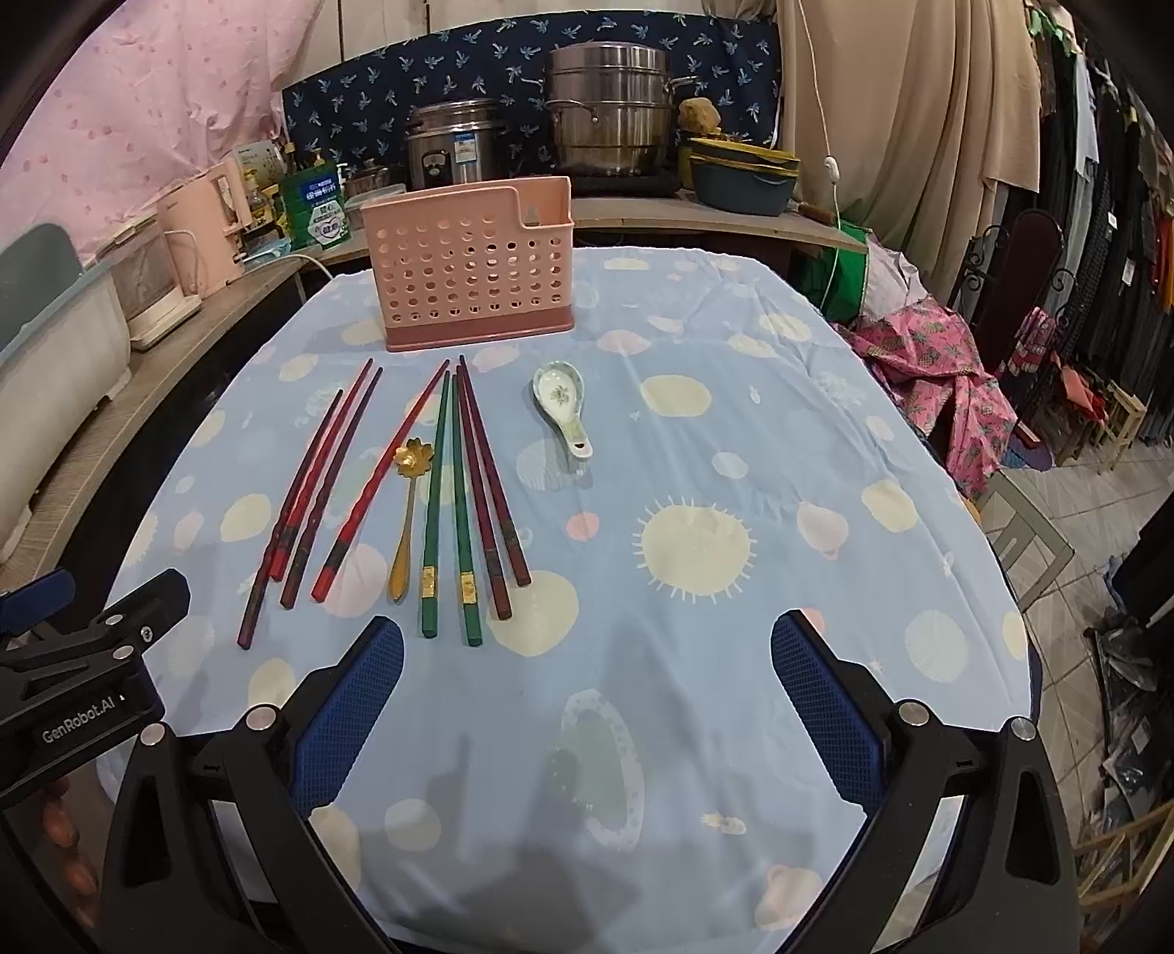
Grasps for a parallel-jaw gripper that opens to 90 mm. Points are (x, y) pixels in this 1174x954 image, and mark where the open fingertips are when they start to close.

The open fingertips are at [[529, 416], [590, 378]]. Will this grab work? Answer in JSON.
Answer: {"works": true}

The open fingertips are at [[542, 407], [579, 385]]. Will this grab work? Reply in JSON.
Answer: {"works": false, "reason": "too_narrow"}

